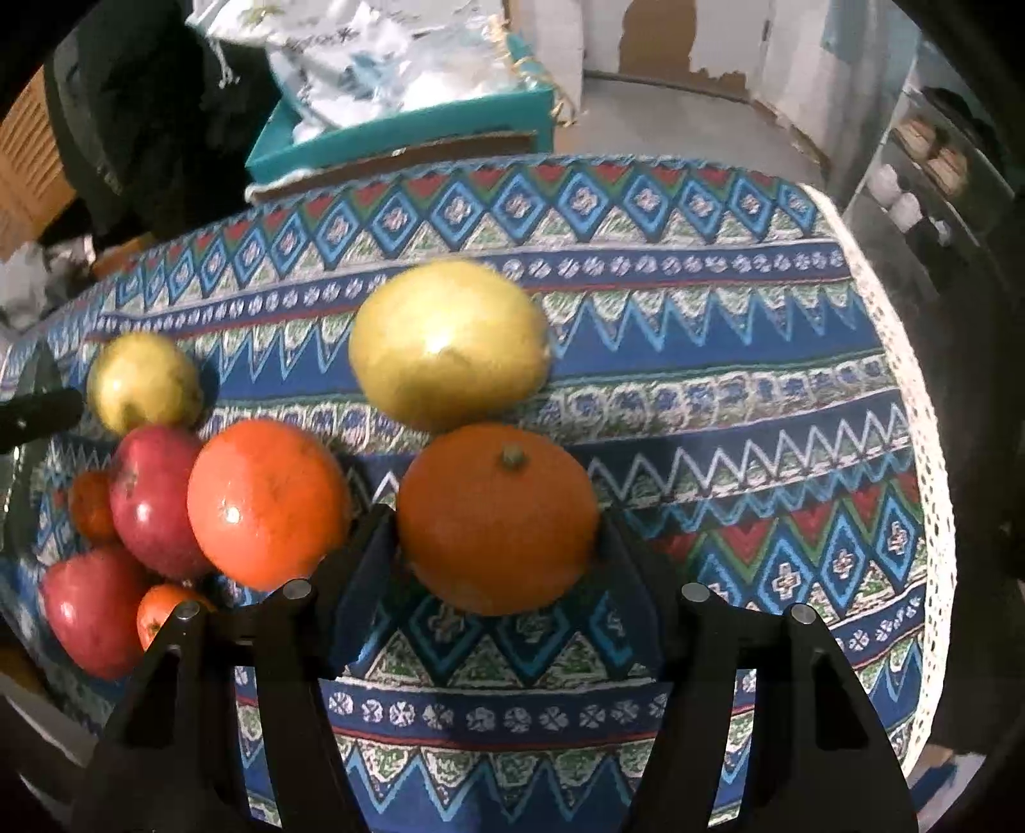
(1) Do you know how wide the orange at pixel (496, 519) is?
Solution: around 5.3 centimeters
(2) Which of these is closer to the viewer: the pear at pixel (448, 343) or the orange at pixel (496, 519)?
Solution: the orange
